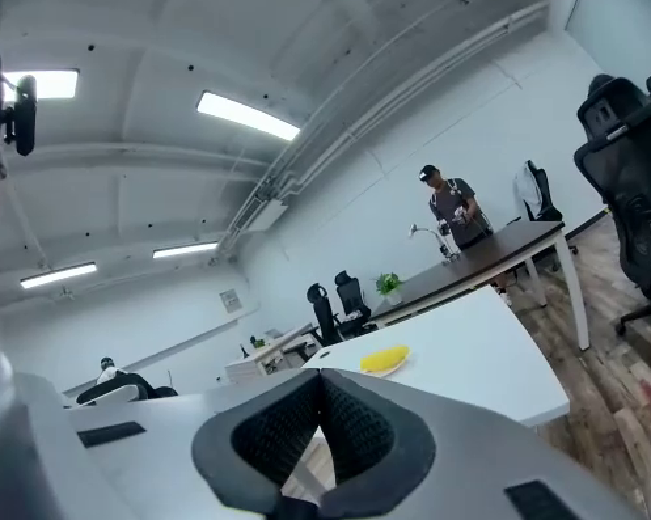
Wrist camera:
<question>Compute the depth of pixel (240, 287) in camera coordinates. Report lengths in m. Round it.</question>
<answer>The camera is 5.3 m from pixel (240, 287).</answer>
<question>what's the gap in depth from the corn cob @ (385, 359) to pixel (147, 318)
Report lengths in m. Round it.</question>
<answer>2.7 m more distance.</answer>
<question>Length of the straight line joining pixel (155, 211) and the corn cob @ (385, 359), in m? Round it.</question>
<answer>I'd say 4.0 m.</answer>
